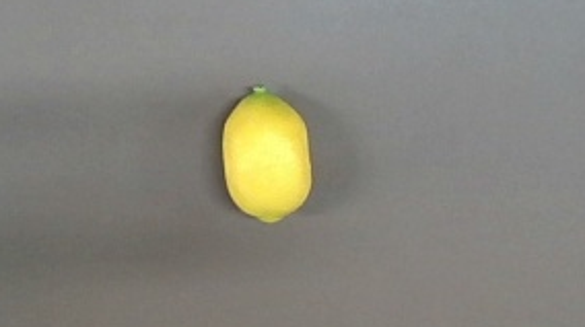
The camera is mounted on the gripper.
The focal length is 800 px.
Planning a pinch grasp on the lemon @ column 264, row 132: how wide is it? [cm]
5.6 centimeters
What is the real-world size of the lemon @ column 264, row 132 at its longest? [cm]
8.9 centimeters
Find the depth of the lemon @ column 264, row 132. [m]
0.519 meters
